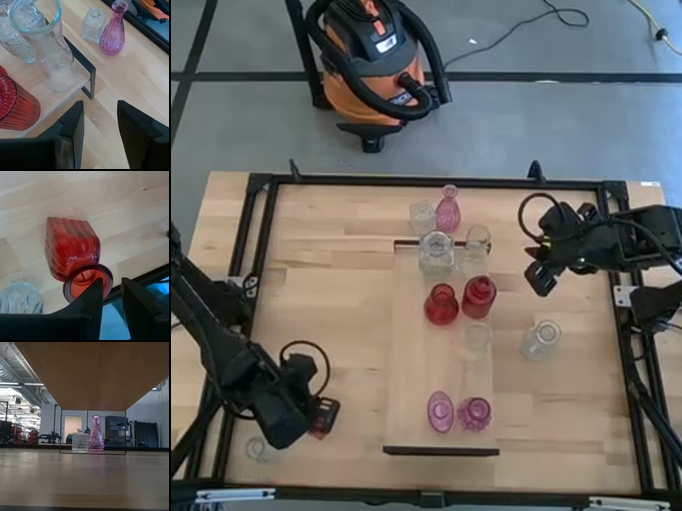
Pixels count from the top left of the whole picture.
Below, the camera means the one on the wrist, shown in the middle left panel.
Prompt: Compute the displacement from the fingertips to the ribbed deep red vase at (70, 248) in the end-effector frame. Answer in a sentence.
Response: For the jaws to reach the ribbed deep red vase at (70, 248), they need to travel 0.033 meters to the left, 0.018 meters up and 0.028 meters forward.

